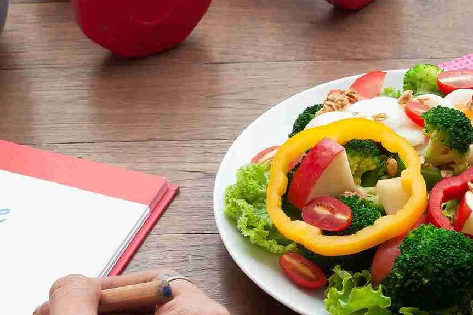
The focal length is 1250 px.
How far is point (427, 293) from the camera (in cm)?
64.6
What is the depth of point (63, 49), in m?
0.965
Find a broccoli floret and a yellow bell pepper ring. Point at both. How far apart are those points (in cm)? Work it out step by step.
Broccoli floret: at (438, 269), depth ≈ 64.2 cm
Yellow bell pepper ring: at (370, 231), depth ≈ 67.6 cm
Gap in the image plane ≈ 3.6 cm
Depth gap = 67.6 - 64.2 = 3.4 cm
Total distance = √(gap in the image plane² + depth gap²) = √(3.6² + 3.4²) = 5.0 cm
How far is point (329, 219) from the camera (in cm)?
68.5
